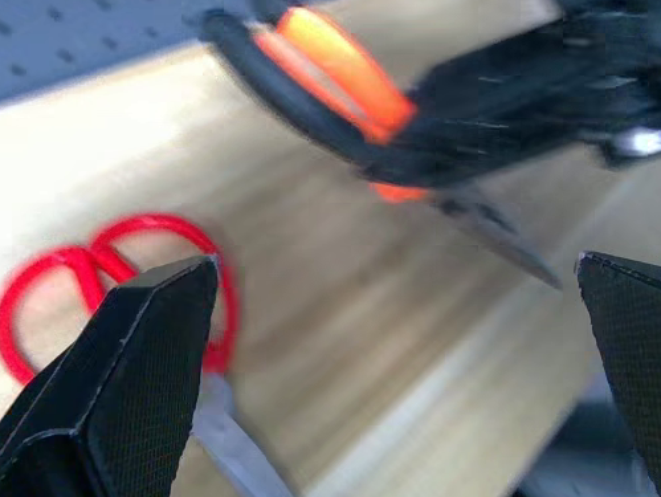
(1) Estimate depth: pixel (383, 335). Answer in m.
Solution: 0.246 meters
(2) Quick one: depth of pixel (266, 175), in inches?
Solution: 11.2 inches
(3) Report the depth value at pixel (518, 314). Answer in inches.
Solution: 10.4 inches
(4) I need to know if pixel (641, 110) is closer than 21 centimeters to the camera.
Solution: yes
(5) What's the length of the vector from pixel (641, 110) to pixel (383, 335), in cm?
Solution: 14.8 centimeters
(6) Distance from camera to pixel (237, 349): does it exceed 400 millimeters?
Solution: no
